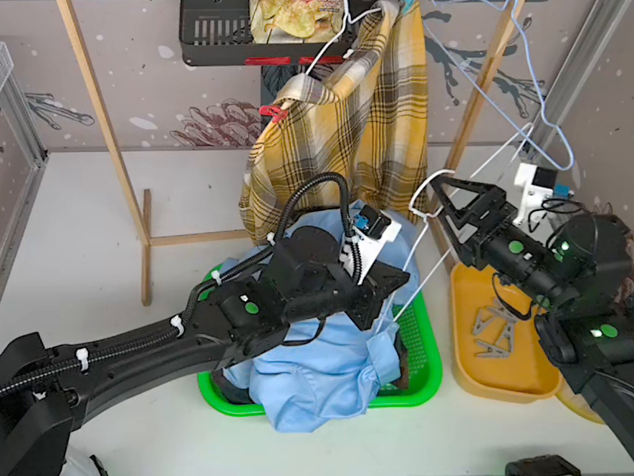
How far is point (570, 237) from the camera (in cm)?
53.4
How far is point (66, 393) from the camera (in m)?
0.434
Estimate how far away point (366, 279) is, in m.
0.638
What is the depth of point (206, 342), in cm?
52.6
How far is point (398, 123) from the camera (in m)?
0.964
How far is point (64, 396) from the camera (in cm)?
43.0
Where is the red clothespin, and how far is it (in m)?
(277, 116), 0.693 m
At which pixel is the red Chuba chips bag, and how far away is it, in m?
(290, 3), 0.873 m
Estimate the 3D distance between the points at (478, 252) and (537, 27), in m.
0.678
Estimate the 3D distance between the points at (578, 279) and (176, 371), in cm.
42.1
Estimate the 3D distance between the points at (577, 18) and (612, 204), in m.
0.377
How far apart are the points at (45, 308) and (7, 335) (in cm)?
7.7
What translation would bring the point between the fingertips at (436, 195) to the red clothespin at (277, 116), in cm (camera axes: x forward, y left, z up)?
-1.4, 21.6, 10.5
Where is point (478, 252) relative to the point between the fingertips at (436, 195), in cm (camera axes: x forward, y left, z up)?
-7.9, -2.3, -6.9
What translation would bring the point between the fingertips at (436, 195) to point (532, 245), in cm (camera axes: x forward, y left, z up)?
-9.2, -8.2, -5.9
